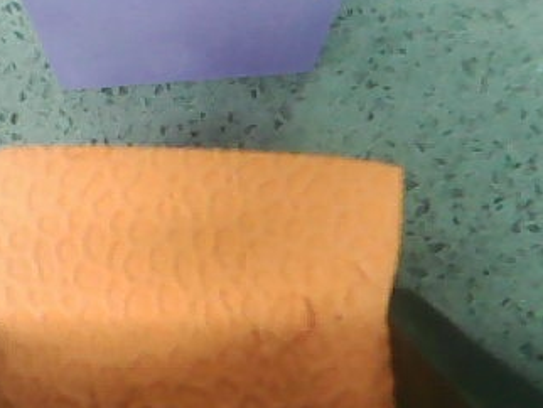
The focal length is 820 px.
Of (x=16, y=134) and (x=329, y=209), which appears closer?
(x=329, y=209)

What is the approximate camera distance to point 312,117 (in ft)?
0.64

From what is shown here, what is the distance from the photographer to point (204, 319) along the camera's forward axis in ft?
0.35

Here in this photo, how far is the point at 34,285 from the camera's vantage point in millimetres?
106

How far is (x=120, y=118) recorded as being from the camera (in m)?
0.19

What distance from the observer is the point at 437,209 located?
7.62 inches

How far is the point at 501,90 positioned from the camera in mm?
201

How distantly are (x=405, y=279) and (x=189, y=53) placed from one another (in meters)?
0.07

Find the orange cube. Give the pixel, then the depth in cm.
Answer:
(188, 294), 10.7 cm

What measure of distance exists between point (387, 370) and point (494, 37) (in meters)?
0.12

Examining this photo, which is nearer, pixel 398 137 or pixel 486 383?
pixel 486 383

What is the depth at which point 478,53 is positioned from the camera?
0.663 ft

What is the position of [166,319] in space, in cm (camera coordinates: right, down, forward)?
(-1.3, 1.5, 10.5)

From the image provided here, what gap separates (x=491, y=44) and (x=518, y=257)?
51 millimetres

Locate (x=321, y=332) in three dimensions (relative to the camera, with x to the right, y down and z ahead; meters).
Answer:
(0.006, 0.016, 0.107)

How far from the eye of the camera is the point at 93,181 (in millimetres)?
111

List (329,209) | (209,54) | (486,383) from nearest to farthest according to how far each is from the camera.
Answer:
(486,383) → (329,209) → (209,54)

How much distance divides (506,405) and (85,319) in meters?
0.05
